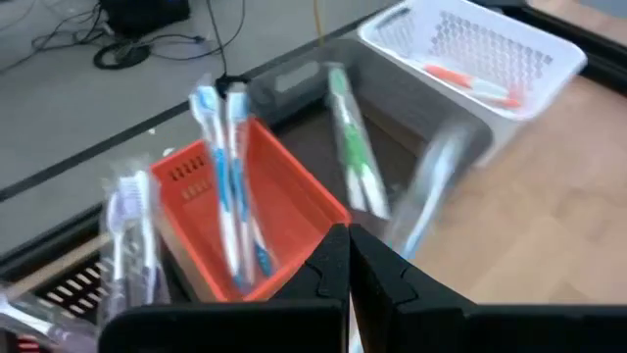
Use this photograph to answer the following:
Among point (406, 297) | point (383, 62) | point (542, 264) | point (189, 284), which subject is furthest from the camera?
point (383, 62)

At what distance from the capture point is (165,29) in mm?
2093

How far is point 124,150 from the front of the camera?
1.497m

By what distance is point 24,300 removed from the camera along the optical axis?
0.214 m

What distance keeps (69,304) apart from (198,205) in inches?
4.96

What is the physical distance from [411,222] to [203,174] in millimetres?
201

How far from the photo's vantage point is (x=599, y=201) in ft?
1.032

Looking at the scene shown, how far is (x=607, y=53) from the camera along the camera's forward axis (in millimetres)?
429

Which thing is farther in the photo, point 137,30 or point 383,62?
point 137,30

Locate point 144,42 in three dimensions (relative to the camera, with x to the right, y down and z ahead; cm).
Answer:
(-109.7, -87.6, 201.1)

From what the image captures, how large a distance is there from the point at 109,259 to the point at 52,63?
7.701 feet

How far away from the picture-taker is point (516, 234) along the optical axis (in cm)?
29.6

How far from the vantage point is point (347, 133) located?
32.1cm

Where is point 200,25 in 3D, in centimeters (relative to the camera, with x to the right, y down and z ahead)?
(-77.5, -103.6, 211.0)

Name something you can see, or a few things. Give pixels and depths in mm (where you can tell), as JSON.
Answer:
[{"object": "orange bin", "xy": [283, 184], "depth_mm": 317}, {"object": "white basket", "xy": [470, 83], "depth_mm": 367}, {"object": "blurred blue wrapped toothbrush", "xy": [426, 191]}, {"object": "grey bin", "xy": [404, 102], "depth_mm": 335}]

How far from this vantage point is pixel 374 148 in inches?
14.20

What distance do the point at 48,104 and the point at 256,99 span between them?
6.493 ft
